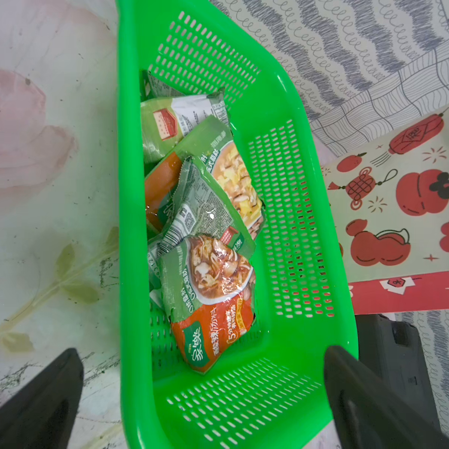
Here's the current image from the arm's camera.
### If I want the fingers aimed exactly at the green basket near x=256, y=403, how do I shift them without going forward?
right by 1.7 in, down by 5.3 in

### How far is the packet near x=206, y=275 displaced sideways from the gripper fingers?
right by 0.1 in

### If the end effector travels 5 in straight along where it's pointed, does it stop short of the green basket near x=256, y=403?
no

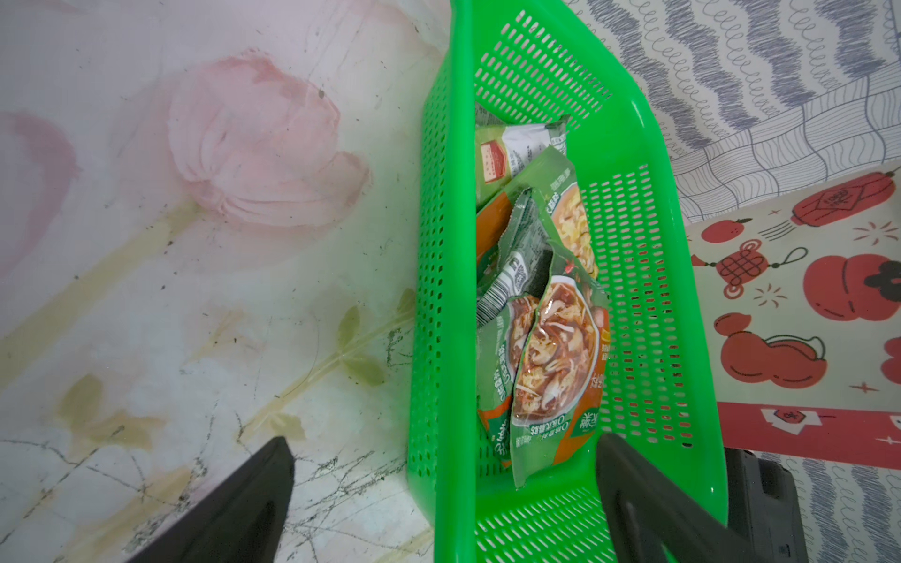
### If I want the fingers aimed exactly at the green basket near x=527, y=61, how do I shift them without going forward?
right by 2.7 in, up by 4.6 in

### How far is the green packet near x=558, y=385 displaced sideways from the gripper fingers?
right by 3.2 in

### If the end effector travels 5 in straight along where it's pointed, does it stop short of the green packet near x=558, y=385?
no

